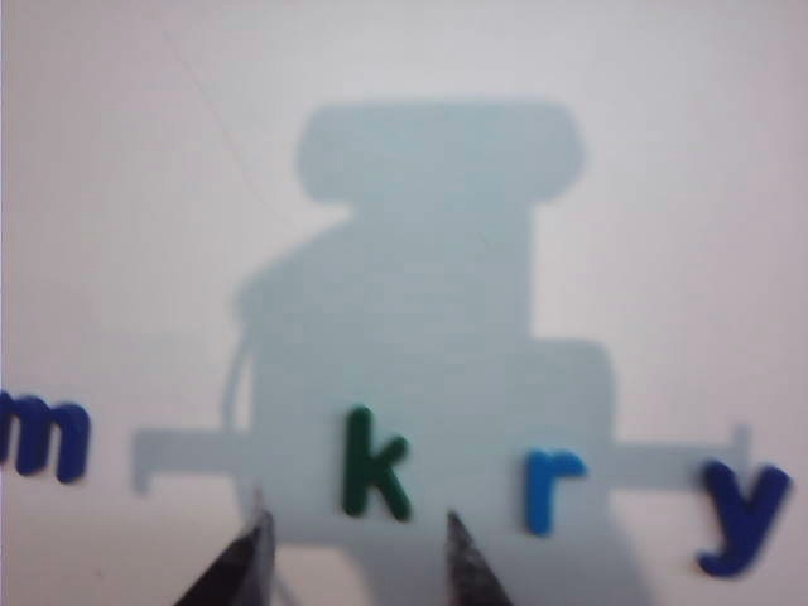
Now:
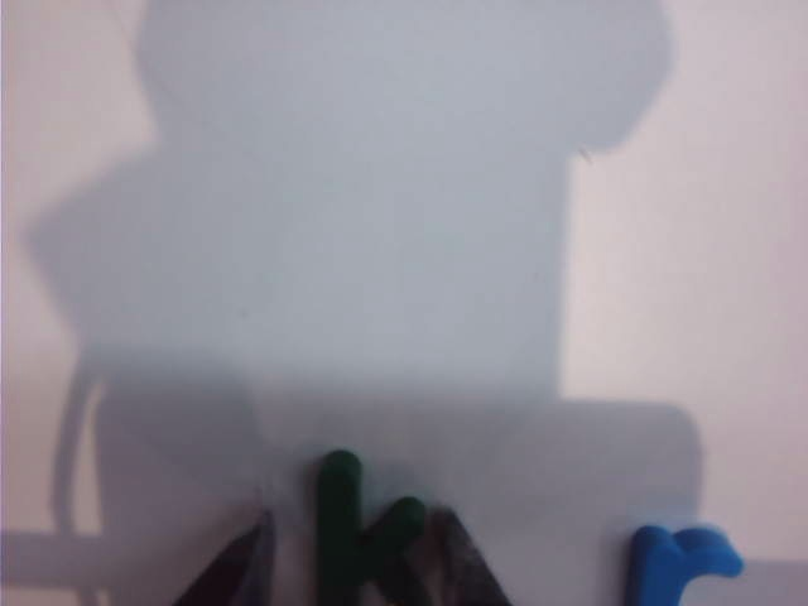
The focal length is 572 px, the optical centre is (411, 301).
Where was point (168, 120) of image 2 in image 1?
[282, 225]
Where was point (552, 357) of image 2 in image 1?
[479, 348]
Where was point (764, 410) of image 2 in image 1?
[594, 378]
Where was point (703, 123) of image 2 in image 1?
[549, 227]
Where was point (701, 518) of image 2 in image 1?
[565, 441]
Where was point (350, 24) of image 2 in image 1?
[374, 180]
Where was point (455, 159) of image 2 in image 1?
[426, 244]
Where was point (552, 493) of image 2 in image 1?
[481, 426]
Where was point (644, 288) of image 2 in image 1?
[525, 310]
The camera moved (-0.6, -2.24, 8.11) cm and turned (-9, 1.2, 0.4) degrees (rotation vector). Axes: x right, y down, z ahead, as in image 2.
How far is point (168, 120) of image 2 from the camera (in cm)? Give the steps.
In image 1: (282, 225)
Lens distortion: small
Without the rotation = (282, 225) rotated by (9, -1.2, -0.4) degrees = (264, 131)
Parallax in x = 264 − 168 = 96 px
Pixels from centre = 264 − 411 = -147 px
Depth = (focal length × move right − pixels from centre × move ahead) / parallax = (572 × (-0.6) − (-147) × 8.11) / 96 = (-343.2 − (-1192.17)) / 96 = 848.97 / 96 = 8.8 cm
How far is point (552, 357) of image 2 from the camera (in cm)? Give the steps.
In image 1: (479, 348)
Lens distortion: small
Without the rotation = (479, 348) rotated by (9, -1.2, -0.4) degrees = (467, 258)
Parallax in y = 258 − 357 = -99 px
Pixels from centre = 258 − 301 = -43 px
Depth = (focal length × move down − pixels from centre × move ahead) / parallax = (572 × (-2.24) − (-43) × 8.11) / (-99) = (-1281.28 − (-348.73)) / (-99) = -932.55 / (-99) = 9.4 cm
